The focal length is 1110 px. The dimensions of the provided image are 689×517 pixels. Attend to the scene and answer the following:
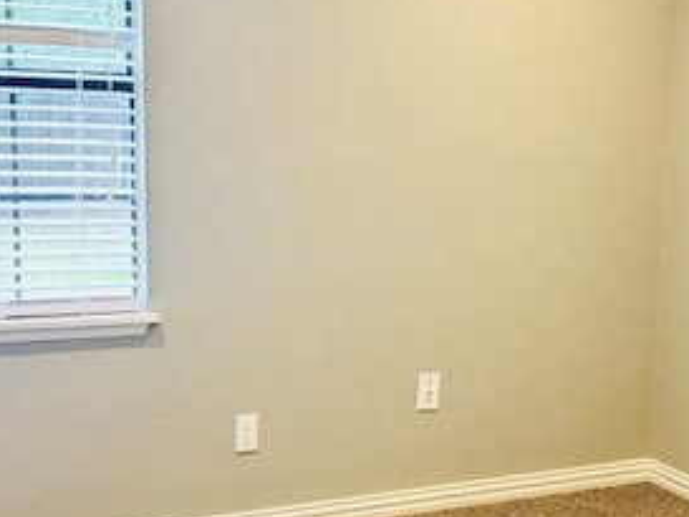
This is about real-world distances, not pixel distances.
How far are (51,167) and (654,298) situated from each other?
6.63ft

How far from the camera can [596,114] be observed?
361cm

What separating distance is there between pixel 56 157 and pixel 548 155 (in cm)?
150

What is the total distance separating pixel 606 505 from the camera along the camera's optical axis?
3585 mm

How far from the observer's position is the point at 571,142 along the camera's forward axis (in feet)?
11.7

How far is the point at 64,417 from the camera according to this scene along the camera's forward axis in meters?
3.12

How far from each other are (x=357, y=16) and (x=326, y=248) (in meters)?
0.68

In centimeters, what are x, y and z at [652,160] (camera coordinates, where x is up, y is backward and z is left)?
(34, -371, -105)

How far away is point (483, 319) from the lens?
355 cm

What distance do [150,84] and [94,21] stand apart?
0.68 ft

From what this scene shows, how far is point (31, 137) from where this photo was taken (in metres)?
3.02

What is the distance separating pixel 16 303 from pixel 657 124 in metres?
2.11

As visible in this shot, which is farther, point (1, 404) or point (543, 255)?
point (543, 255)

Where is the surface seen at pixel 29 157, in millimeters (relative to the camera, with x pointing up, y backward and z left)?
(258, -3013, 809)

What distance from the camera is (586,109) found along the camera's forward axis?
359 centimetres

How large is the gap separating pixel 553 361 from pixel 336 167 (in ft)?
3.32

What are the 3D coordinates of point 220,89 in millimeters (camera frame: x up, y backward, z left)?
(464, -3151, 334)

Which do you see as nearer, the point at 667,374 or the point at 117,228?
the point at 117,228

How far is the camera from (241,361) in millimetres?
3288

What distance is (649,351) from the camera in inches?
150

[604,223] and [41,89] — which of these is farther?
[604,223]
